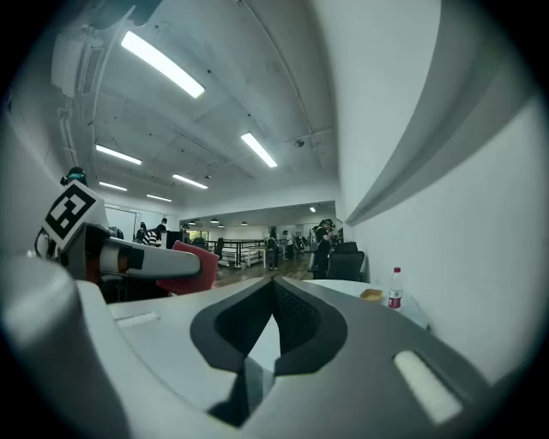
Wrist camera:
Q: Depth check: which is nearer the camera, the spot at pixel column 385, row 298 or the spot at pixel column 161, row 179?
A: the spot at pixel column 385, row 298
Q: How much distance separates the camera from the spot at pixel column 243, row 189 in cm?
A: ~482cm
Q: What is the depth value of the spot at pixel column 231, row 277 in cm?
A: ~343cm
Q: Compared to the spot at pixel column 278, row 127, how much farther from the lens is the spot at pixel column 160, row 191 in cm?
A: ~276cm
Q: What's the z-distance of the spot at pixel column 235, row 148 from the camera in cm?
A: ~309cm
